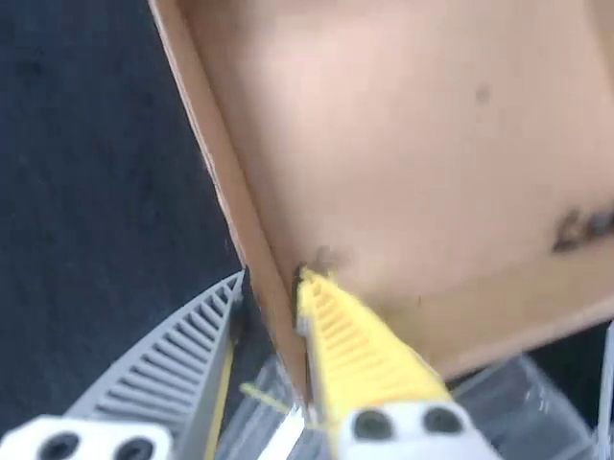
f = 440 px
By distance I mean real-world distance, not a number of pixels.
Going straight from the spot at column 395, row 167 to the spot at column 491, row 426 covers 11.2cm.
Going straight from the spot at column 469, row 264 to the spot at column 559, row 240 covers 4.1cm.
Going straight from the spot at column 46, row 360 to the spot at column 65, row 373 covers 1.0cm.
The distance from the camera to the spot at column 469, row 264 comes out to 17.9cm.
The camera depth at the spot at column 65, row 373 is 18.3cm.
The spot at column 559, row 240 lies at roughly 18.3cm from the camera.
